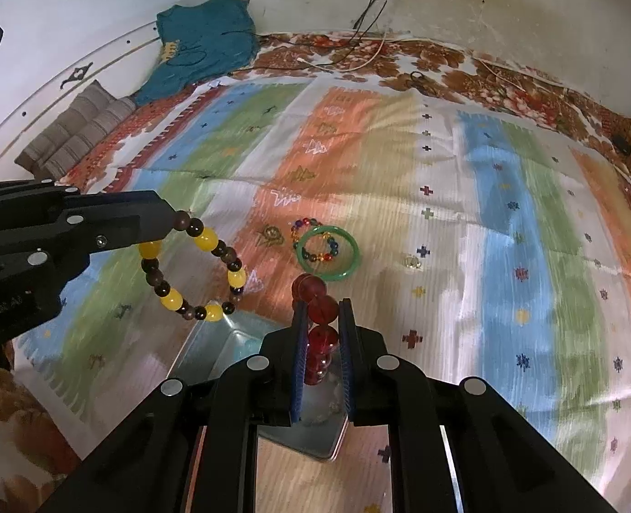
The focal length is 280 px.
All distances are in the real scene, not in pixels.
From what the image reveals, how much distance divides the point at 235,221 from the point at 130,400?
263 mm

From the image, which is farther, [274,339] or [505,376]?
[505,376]

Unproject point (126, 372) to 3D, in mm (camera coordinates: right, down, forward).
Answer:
(-211, 131, 242)

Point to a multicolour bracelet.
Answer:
(311,236)

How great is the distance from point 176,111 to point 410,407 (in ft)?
2.61

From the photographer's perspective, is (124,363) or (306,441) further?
(124,363)

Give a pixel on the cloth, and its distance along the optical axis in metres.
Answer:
(487, 217), 0.345 metres

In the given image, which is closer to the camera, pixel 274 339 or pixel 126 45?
pixel 274 339

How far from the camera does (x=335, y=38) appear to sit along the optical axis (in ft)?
2.54

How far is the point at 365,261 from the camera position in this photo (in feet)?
1.07

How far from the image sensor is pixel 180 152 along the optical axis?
0.48m

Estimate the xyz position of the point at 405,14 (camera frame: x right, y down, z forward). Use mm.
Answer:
(297, -811, 648)

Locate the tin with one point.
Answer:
(236, 336)

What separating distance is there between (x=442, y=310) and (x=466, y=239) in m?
0.11

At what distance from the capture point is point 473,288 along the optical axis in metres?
0.29

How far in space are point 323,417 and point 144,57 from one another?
49.36 inches

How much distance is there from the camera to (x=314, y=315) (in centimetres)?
12.1

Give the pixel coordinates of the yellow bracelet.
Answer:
[193,266]

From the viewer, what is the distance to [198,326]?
22.1 centimetres

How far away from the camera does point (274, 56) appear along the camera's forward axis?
0.74 meters

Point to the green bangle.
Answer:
[328, 253]

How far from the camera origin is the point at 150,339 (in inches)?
10.53
